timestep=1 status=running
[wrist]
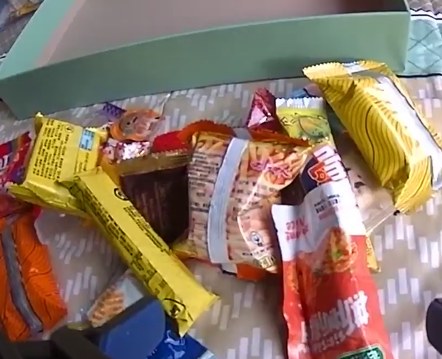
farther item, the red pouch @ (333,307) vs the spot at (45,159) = The spot at (45,159)
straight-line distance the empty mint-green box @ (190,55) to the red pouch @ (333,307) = 21.9 centimeters
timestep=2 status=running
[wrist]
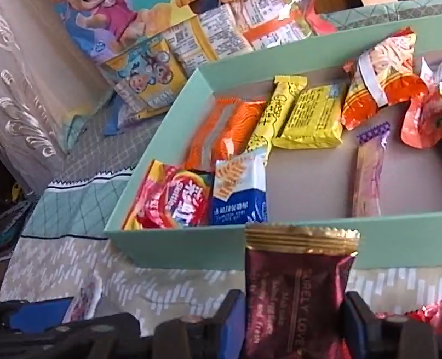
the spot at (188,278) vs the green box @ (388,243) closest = The green box @ (388,243)
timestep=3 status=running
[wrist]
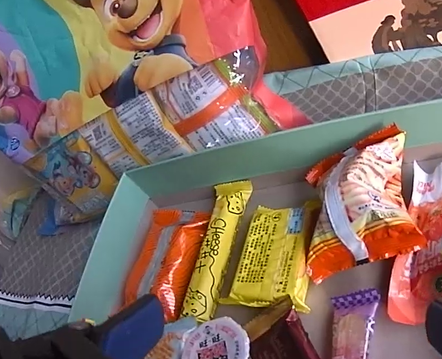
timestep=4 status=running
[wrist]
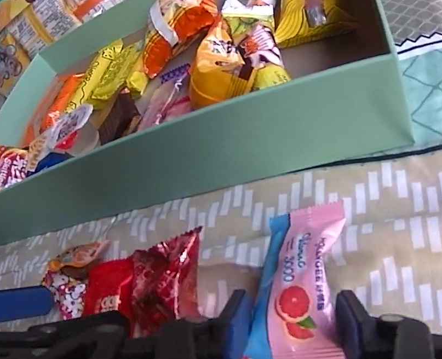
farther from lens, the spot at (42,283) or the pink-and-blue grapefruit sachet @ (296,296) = The spot at (42,283)
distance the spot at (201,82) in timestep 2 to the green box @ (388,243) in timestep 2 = 32.3 centimeters
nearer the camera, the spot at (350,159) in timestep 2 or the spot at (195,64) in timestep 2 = The spot at (350,159) in timestep 2
